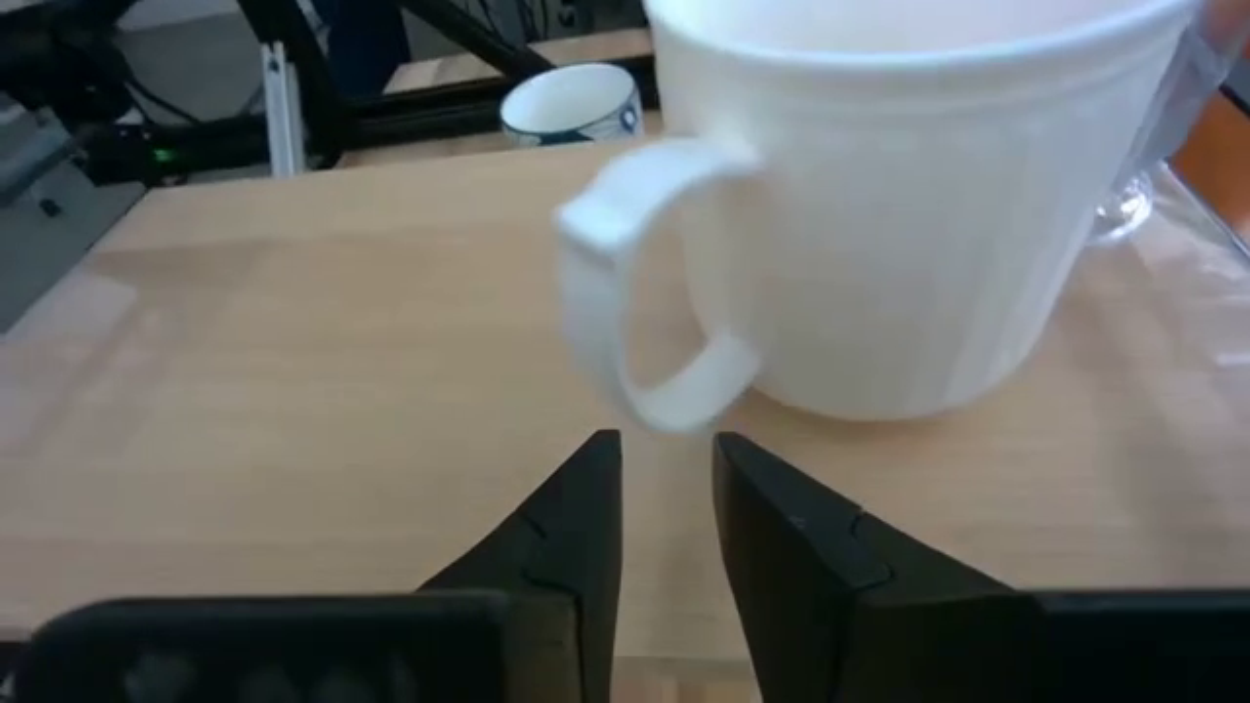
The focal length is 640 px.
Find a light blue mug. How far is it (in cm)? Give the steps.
Position in the image: (575, 106)
Edge pixels: (500, 111), (640, 97)
Span in the image = √((640 - 500)² + (111 - 97)²) = 141 px
Physical span ≈ 8.4 cm
Depth = focal length × physical span / span in the image = 640 × 8.4 / 141 = 38.1 cm
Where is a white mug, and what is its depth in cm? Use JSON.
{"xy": [909, 127], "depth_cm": 8.5}
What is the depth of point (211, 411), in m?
0.193
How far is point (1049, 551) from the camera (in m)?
0.123
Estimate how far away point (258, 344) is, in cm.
21.2
